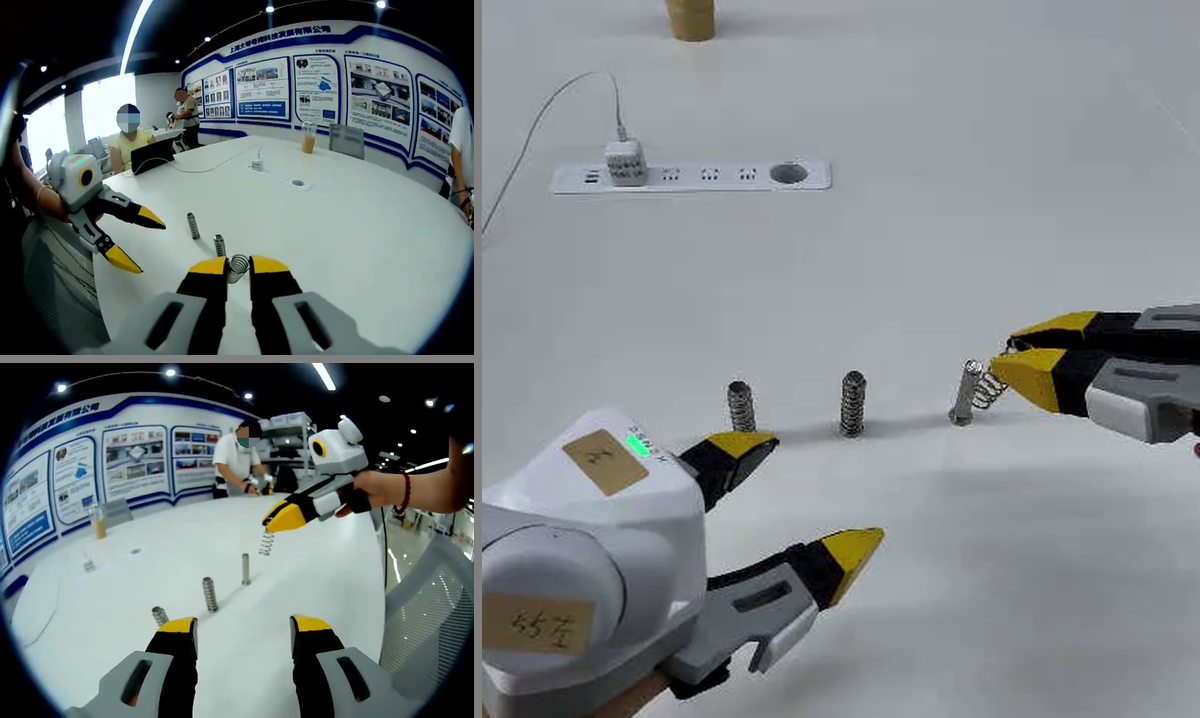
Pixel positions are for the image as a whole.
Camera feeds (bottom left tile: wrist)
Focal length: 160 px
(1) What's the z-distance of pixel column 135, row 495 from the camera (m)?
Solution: Around 1.668 metres.
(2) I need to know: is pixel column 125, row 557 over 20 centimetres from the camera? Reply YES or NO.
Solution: YES
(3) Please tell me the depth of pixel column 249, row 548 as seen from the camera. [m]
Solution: Somewhere near 0.408 metres.
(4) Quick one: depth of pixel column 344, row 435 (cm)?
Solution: About 12.9 centimetres.
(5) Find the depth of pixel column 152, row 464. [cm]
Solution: The camera is 169.9 centimetres from pixel column 152, row 464.
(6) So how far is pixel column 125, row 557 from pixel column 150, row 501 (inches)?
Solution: Close to 73.0 inches.
